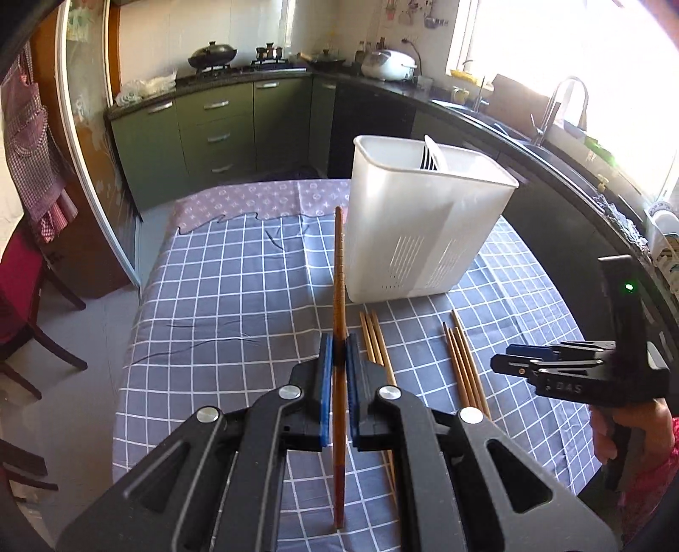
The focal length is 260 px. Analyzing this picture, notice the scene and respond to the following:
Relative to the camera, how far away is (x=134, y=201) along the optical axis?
1.254 m

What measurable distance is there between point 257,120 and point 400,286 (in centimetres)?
160.4

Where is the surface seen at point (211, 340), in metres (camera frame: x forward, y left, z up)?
(0.232, 0.124, -0.061)

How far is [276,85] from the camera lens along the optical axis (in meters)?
1.251

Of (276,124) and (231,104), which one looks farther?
(276,124)

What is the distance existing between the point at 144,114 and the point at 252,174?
0.898m

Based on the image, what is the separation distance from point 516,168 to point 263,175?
5.237 ft

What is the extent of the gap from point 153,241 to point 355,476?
1.637 metres

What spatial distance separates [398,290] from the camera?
272 mm

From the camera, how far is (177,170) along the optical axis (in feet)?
4.301

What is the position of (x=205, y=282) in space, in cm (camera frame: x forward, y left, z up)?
(27.8, 15.4, -0.5)

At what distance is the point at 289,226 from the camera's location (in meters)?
0.351

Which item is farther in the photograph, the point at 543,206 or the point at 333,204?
the point at 543,206

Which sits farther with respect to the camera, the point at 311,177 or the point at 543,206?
the point at 311,177

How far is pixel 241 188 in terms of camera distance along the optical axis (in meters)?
0.410

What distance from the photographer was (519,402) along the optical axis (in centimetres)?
21.0

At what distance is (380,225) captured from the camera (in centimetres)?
19.3

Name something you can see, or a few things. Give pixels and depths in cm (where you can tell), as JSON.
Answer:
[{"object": "white utensil holder", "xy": [424, 229], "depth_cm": 20.3}, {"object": "sink", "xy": [560, 164]}]
